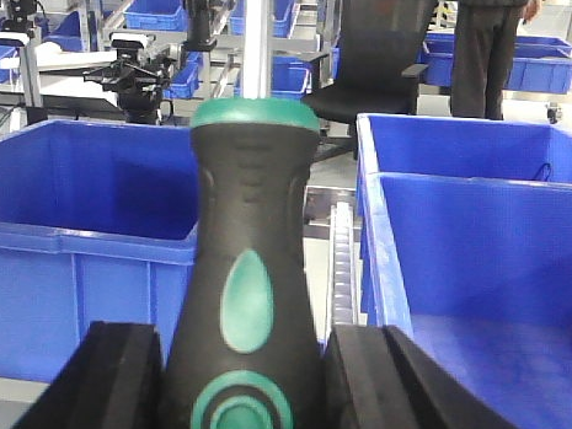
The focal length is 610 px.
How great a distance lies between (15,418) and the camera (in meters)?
0.517

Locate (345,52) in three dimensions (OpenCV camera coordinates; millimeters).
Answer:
(296, -820, 3086)

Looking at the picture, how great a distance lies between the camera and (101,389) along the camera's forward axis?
8.8cm

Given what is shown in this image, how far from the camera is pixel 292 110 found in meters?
0.113

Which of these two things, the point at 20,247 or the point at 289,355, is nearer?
the point at 289,355

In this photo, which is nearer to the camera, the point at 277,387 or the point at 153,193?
the point at 277,387

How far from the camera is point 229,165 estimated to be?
0.109m

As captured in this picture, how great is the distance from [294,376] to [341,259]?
0.822m

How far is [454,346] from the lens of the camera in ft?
2.174

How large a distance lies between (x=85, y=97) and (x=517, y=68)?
2364 millimetres

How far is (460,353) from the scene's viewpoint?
2.138 feet

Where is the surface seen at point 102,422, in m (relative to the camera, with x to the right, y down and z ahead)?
(-0.024, 0.028, 0.080)

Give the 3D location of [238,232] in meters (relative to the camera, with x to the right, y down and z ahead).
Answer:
(-0.009, 0.003, 0.109)

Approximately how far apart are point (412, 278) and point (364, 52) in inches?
98.68

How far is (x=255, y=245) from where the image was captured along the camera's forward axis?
108 millimetres

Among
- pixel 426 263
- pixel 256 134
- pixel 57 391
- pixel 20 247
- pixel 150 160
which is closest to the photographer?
pixel 57 391

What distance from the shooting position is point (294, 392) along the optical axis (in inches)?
3.87

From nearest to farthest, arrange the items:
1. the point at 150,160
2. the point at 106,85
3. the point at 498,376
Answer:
the point at 498,376 < the point at 150,160 < the point at 106,85

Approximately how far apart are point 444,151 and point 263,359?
1.047 meters

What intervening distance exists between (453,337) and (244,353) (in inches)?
24.33

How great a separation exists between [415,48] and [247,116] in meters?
2.994

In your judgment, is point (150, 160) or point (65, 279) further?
point (150, 160)

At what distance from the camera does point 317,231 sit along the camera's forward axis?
3.757 ft
